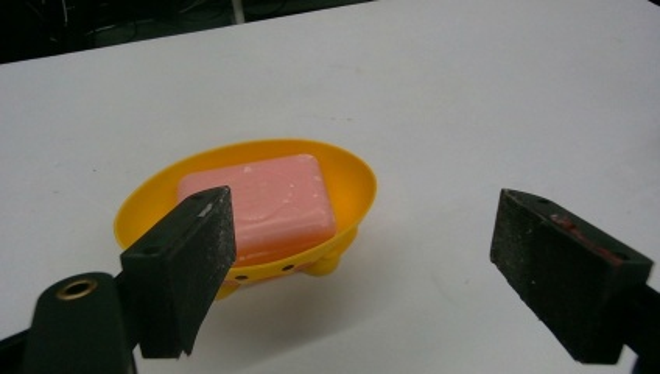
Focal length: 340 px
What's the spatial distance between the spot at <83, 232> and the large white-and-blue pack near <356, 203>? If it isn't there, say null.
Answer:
null
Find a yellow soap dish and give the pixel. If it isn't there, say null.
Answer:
<354, 190>
